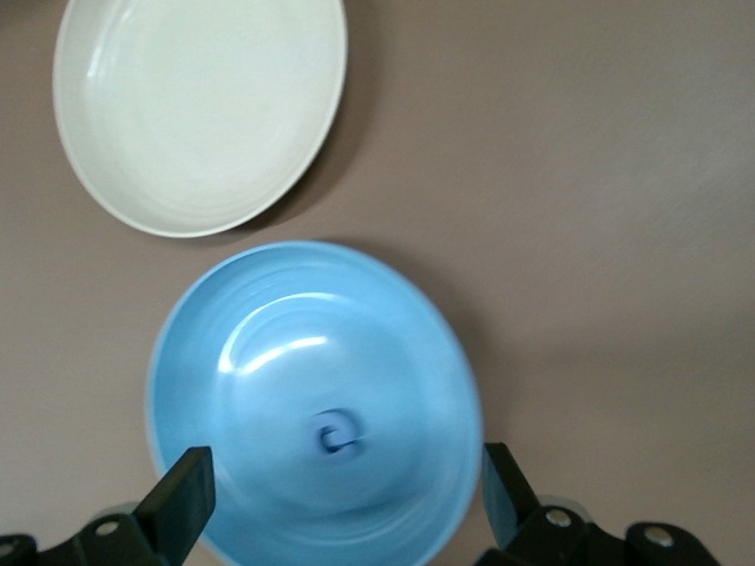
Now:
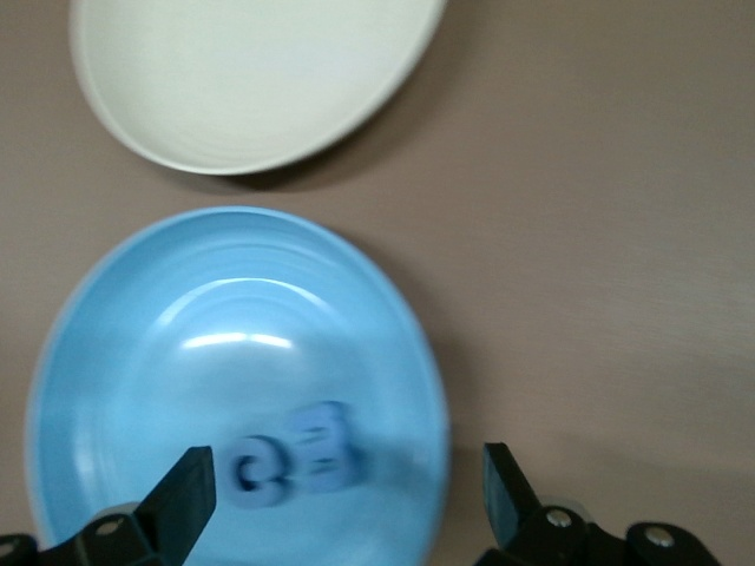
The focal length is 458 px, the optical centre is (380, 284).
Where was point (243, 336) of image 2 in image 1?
[290, 345]
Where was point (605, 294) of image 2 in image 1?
[551, 216]
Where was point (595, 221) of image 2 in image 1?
[525, 162]
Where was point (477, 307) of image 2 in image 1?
[458, 260]
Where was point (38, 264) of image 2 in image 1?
[109, 347]
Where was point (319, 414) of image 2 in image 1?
[369, 383]
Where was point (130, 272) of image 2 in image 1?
[187, 328]
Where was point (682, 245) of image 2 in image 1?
[596, 158]
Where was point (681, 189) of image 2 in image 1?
[582, 114]
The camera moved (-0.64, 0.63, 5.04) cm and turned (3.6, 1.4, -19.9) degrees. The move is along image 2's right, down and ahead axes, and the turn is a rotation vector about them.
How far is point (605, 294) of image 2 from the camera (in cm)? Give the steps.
In image 1: (551, 216)
Lens distortion: small
With the camera's turn undone = (551, 216) rotated by (-3.6, -1.4, 19.9) degrees = (546, 304)
Disparity in x = 546 - 605 = -59 px
Pixels from centre = 546 - 380 = 166 px
Depth = (focal length × move right - pixels from centre × move ahead) / disparity = (458 × (-0.64) - 166 × 5.04) / (-59) = (-293.12 - 836.64) / (-59) = -1129.76 / (-59) = 19.1 cm
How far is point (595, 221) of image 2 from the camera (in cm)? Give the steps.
In image 1: (525, 162)
Lens distortion: small
With the camera's turn undone = (525, 162) rotated by (-3.6, -1.4, 19.9) degrees = (539, 246)
Disparity in x = 539 - 595 = -56 px
Pixels from centre = 539 - 380 = 159 px
Depth = (focal length × move right - pixels from centre × move ahead) / disparity = (458 × (-0.64) - 159 × 5.04) / (-56) = (-293.12 - 801.36) / (-56) = -1094.48 / (-56) = 19.5 cm
